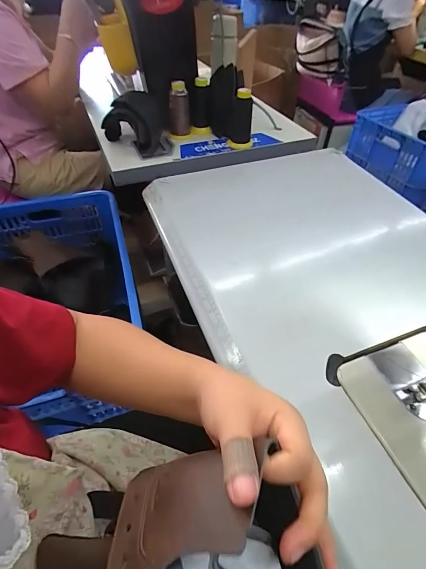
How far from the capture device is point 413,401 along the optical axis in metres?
0.366

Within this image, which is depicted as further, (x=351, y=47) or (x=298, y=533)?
(x=351, y=47)

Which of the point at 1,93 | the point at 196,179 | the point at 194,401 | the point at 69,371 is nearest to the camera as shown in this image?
the point at 194,401

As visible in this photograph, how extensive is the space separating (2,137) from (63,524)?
38.77 inches

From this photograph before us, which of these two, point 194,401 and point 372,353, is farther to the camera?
point 372,353

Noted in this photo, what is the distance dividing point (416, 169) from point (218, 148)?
30.67 inches

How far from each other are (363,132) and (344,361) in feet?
3.707

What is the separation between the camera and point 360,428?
34.5 cm

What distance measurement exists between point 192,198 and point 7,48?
0.587 meters

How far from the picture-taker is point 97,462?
0.396 meters

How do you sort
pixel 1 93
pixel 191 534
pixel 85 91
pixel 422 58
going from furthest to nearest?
pixel 422 58 > pixel 85 91 > pixel 1 93 > pixel 191 534

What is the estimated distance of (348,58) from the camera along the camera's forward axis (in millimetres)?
1506

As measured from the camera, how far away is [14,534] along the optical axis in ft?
0.674

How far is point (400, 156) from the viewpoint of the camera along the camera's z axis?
43.07 inches

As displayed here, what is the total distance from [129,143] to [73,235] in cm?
36.5

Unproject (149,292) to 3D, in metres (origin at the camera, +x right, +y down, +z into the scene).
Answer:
(-0.270, 0.032, 1.298)

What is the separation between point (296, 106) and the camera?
1760 mm

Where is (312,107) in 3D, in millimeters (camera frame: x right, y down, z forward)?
(560, -995, 1717)

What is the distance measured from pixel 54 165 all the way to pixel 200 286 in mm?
736

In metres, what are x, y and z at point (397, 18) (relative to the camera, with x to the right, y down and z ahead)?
(0.855, -1.230, 1.413)

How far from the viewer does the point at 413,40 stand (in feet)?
4.638

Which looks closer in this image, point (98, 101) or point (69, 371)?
point (69, 371)

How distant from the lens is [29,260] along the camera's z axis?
0.739 metres
